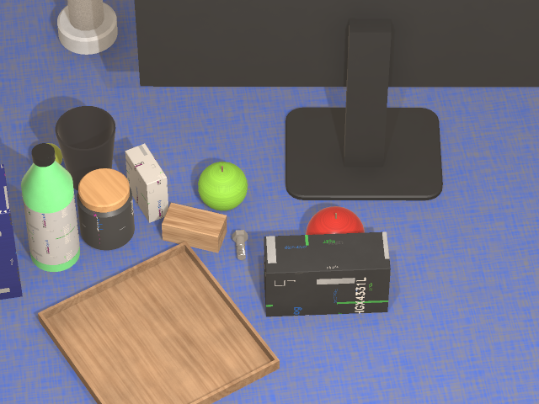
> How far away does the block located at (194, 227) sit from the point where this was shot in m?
about 3.0m
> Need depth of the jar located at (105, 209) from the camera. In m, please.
about 2.9m
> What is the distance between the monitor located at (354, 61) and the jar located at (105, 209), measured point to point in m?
about 0.4m
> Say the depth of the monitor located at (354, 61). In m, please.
about 2.9m
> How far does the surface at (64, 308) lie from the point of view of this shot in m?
about 2.9m
